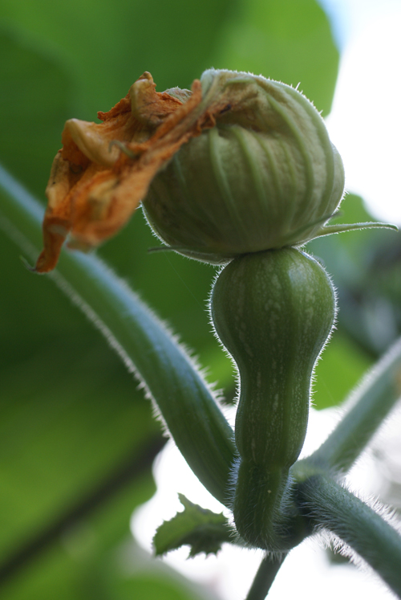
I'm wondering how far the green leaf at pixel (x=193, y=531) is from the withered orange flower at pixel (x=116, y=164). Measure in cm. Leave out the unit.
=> 11.2
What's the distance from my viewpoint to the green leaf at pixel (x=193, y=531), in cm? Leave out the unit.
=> 25.1
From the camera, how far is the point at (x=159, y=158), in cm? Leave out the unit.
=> 19.2
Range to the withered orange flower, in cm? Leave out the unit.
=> 19.8
